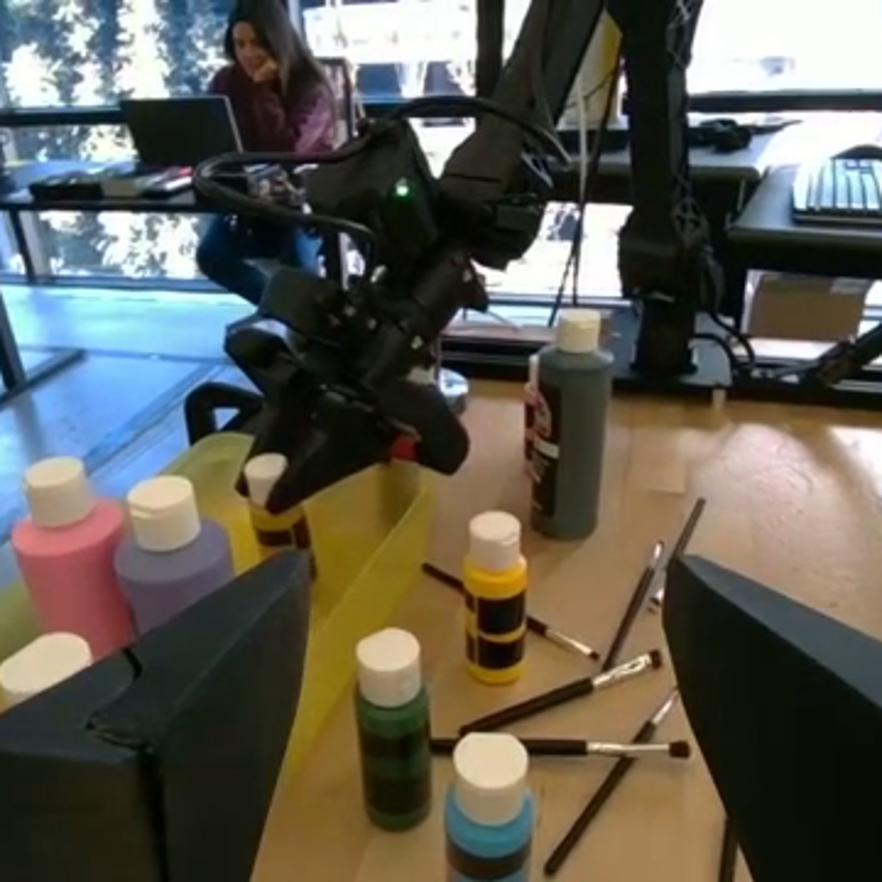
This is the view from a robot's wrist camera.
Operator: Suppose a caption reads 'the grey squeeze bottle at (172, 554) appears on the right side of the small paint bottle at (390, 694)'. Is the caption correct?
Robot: no
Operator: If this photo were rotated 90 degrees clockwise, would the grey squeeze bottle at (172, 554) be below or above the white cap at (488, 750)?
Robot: above
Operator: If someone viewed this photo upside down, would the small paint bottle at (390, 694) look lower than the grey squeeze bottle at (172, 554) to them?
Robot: no
